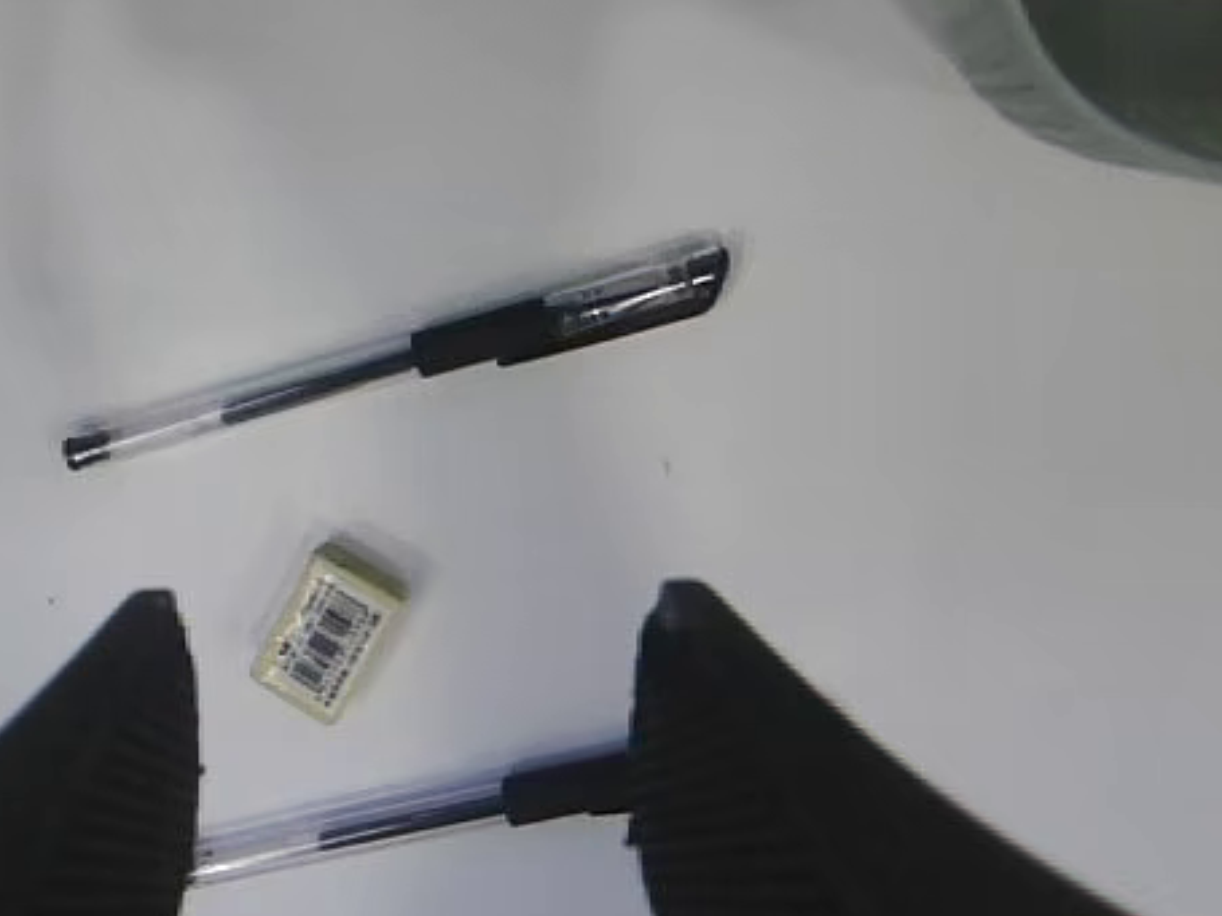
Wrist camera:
[INFO] the eraser longest dimension (inches): 1.4
[INFO] camera range to the eraser (inches): 11.1
[INFO] the eraser est. width (inches): 0.9
